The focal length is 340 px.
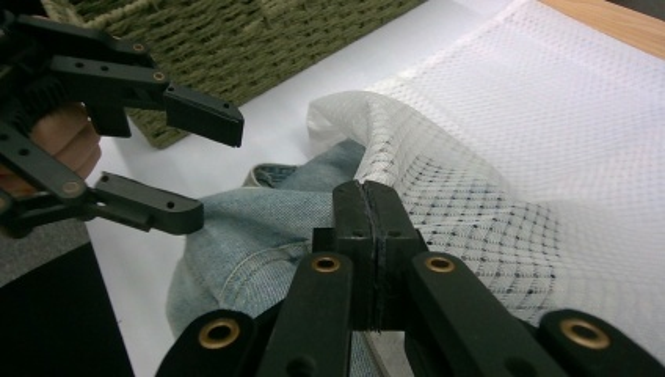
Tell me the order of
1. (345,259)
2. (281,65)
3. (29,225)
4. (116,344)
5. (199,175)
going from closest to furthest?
(345,259) → (29,225) → (116,344) → (199,175) → (281,65)

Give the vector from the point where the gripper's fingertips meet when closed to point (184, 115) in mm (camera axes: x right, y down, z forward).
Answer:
(-82, -43, 57)

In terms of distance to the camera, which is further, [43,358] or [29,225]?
[43,358]

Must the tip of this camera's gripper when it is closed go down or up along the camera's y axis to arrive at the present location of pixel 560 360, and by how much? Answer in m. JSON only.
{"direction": "down", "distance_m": 0.020}

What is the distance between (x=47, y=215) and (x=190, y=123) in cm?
7.3

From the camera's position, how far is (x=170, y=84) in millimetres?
161

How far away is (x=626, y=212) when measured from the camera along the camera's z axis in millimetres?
237

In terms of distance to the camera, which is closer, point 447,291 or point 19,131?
point 447,291

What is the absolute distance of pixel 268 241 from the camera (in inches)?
5.49

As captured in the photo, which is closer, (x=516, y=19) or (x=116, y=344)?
(x=116, y=344)

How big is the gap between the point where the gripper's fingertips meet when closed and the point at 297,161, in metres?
0.19

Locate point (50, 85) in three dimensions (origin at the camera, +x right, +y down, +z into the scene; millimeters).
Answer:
(-124, -45, 149)

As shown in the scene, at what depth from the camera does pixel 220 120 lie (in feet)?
0.56

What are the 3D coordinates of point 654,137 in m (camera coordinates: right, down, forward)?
(0.255, -0.040, 0.268)

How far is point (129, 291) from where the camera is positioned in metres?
0.25

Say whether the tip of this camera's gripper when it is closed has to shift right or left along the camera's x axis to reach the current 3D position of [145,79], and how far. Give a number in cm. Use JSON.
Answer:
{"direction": "left", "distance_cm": 9.5}

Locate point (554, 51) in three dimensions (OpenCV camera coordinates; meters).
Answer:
(0.221, -0.136, 0.335)

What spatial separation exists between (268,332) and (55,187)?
0.11 metres

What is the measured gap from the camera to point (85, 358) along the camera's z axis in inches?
9.25

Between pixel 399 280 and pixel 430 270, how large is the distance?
0.01 meters

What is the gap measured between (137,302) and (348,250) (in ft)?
0.75

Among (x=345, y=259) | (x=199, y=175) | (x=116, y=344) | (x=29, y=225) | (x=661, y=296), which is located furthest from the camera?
(x=199, y=175)

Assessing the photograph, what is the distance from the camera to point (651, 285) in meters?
0.21

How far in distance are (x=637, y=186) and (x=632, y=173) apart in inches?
0.45

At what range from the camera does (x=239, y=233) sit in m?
0.14

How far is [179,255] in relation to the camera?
261 millimetres

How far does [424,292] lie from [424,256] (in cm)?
1.1
